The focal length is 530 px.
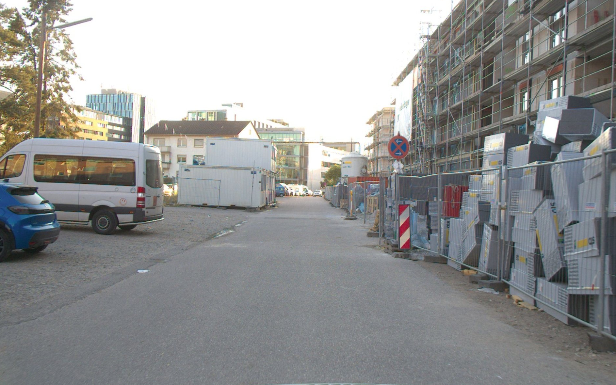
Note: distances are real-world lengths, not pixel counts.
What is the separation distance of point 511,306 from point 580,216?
5.54 ft

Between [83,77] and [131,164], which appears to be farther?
[83,77]

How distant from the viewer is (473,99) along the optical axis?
3027cm

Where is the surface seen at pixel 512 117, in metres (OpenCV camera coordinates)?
(9.18, -3.23, 23.52)

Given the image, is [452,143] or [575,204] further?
[452,143]

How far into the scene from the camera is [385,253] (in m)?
13.4

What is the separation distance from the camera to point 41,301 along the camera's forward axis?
722 centimetres

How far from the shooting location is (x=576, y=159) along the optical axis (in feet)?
22.4

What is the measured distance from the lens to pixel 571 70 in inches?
803

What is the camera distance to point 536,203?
7.83m

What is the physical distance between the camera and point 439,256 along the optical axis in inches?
478

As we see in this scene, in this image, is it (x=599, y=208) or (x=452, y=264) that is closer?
(x=599, y=208)

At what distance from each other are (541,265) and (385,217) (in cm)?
1024

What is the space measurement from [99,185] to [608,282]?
13.5 metres

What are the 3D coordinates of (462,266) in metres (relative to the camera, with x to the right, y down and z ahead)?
(3.21, 1.46, 10.92)

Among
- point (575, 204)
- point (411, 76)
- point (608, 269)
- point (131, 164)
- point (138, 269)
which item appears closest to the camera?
point (608, 269)

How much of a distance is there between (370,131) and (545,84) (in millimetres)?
58003

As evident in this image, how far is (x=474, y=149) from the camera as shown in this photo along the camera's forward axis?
3221 centimetres

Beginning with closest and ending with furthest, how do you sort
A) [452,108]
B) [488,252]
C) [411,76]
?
1. [488,252]
2. [452,108]
3. [411,76]

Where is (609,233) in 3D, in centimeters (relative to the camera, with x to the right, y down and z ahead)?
(308, 40, 535)

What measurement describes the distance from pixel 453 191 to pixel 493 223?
622cm

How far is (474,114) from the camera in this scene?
3204 centimetres

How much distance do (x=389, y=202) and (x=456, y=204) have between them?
2699 millimetres
